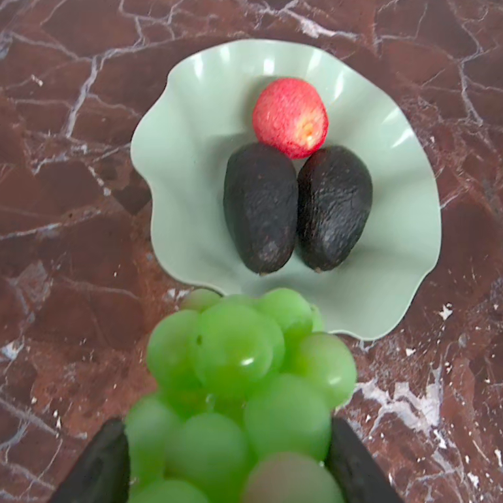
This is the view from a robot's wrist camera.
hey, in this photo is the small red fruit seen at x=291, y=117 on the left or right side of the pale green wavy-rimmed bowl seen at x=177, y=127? Right.
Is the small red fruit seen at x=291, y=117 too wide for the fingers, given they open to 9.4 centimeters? No.
